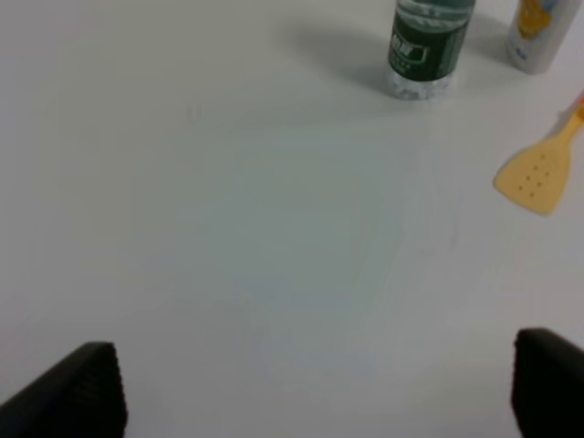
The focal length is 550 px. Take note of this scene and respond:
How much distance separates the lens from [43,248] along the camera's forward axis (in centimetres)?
38.7

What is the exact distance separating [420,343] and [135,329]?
18.3 centimetres

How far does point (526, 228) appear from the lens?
40.5 centimetres

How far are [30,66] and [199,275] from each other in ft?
0.84

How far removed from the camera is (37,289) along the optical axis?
0.37 metres

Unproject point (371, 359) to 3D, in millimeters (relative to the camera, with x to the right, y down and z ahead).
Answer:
(47, 86, 350)

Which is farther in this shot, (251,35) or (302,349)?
(251,35)

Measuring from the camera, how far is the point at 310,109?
46.2cm

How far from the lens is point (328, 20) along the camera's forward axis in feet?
1.71

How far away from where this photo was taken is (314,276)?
379 mm

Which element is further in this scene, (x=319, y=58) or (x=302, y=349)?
(x=319, y=58)

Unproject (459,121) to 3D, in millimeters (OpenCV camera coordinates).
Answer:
(134, -83, 459)

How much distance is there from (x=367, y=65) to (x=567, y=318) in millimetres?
263

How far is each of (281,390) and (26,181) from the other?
246mm

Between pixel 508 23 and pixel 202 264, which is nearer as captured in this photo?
pixel 202 264

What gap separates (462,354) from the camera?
352mm

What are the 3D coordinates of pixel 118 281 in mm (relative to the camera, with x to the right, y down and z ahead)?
(-120, 40, 375)

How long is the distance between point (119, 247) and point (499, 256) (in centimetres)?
26.6

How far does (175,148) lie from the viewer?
0.44 m

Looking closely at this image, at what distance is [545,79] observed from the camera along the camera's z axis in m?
0.49

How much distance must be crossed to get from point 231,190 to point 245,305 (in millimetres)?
95
